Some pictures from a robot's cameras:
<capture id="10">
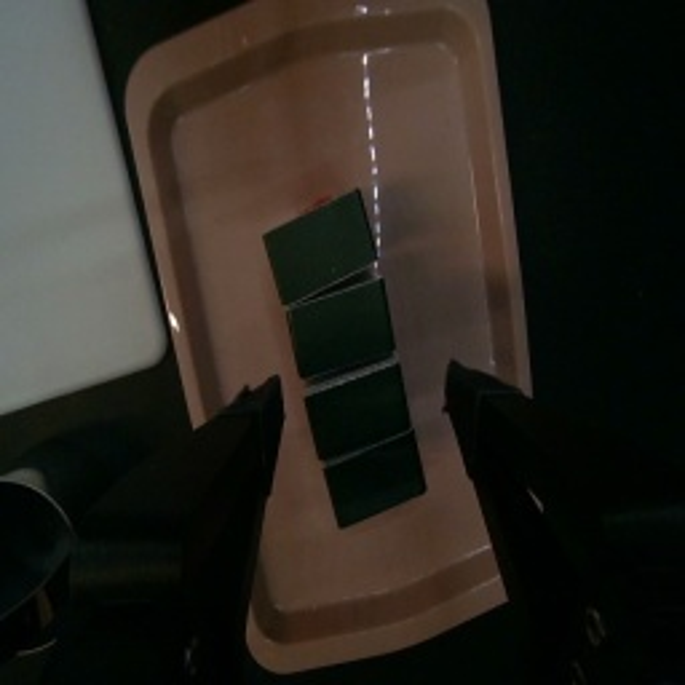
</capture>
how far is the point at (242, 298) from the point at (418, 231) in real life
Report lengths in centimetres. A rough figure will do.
9
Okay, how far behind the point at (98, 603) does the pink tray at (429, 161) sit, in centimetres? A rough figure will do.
13
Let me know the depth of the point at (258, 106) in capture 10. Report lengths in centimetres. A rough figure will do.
19
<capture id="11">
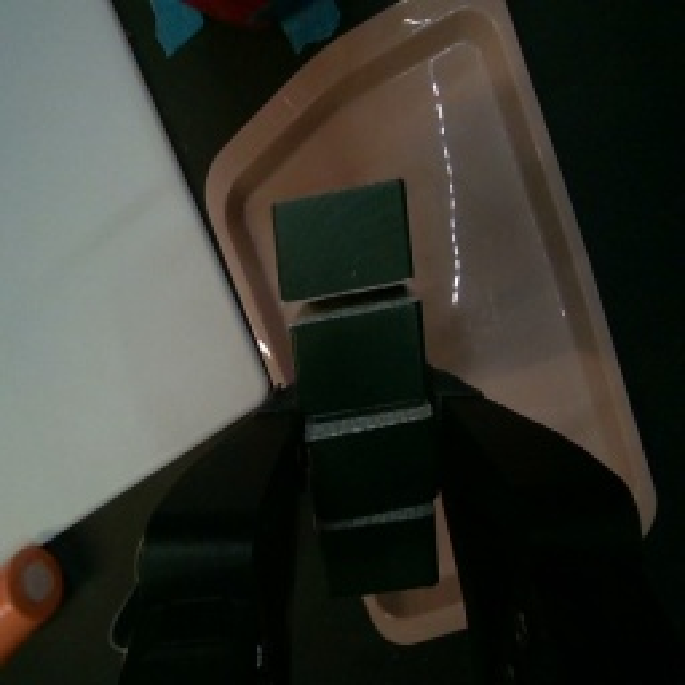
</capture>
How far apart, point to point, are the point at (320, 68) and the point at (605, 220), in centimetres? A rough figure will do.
15
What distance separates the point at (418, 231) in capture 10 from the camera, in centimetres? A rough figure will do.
20
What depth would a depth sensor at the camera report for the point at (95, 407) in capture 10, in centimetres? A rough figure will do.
20
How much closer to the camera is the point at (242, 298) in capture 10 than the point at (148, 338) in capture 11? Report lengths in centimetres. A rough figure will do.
4
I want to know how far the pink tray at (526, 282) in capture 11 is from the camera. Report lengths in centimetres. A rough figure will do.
21
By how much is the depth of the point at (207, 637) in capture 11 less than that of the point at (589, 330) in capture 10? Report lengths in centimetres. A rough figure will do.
15
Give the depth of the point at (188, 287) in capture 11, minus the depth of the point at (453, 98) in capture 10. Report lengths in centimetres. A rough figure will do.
3
